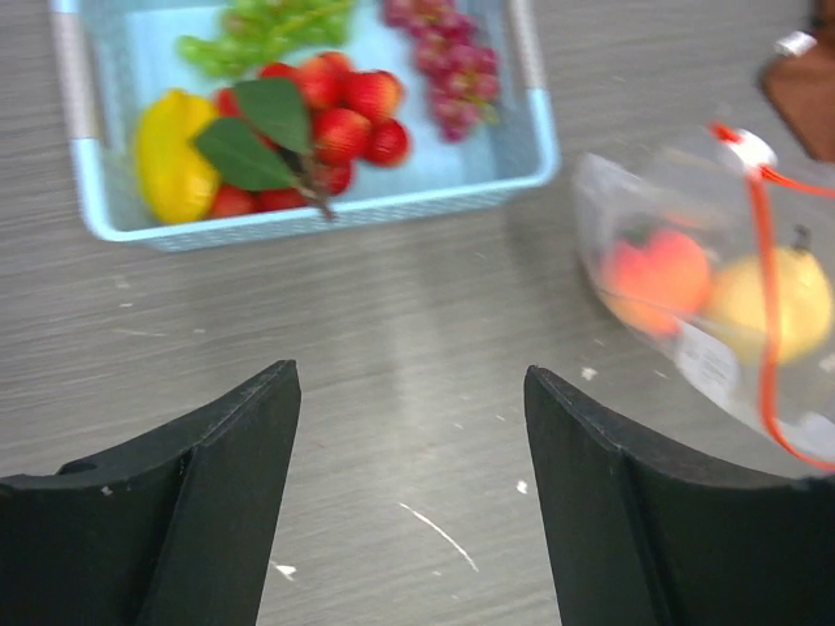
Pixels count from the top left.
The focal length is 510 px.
the light-blue perforated plastic basket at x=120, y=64 approach depth from the gripper tips: 11.1 inches
the light-blue perforated plastic basket offset from gripper (L/R): left by 8.2 inches
